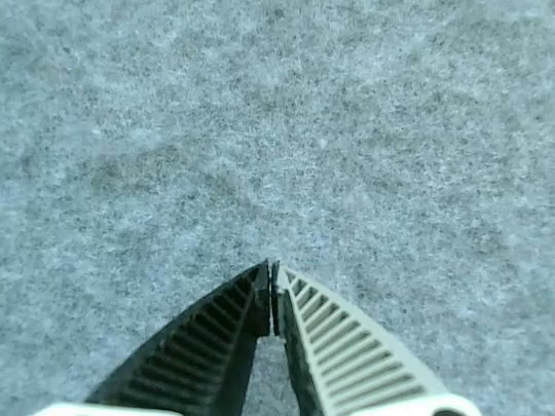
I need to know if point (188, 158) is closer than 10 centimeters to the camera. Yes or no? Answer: No
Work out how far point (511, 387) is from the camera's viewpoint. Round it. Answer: Around 13 centimeters
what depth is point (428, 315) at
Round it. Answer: Around 13 centimeters
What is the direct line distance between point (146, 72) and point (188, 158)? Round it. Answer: Around 3 centimeters
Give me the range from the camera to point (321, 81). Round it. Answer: Around 13 centimeters
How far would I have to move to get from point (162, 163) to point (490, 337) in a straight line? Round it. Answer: Around 10 centimeters
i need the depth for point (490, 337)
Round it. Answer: Around 13 centimeters
